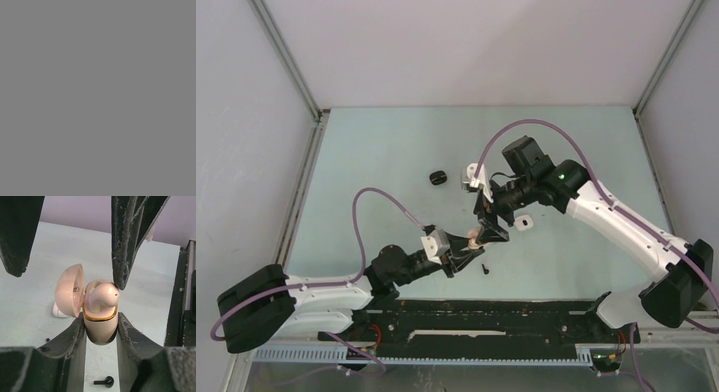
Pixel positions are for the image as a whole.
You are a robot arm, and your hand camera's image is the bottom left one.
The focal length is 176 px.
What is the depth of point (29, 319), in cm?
37.3
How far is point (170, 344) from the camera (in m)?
0.341
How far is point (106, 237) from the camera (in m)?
0.672
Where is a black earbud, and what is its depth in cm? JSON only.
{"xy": [104, 382], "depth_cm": 27.7}
